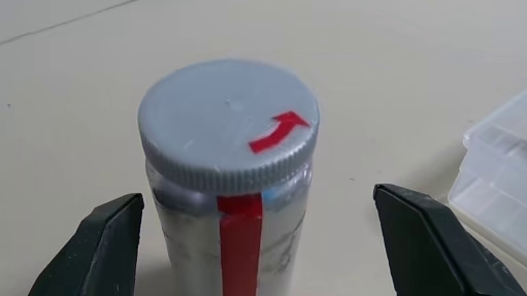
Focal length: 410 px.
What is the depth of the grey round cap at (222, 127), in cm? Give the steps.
Real span ≈ 4.4 cm
Endpoints: (139, 127), (318, 127)
Span in pixels = 318 − 139 = 179 px
Distance = focal length × real span / span in pixels = 410 × 4.4 / 179 = 10.1 cm
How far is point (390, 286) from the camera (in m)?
0.196
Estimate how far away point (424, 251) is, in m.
0.093
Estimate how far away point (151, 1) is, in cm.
38.9
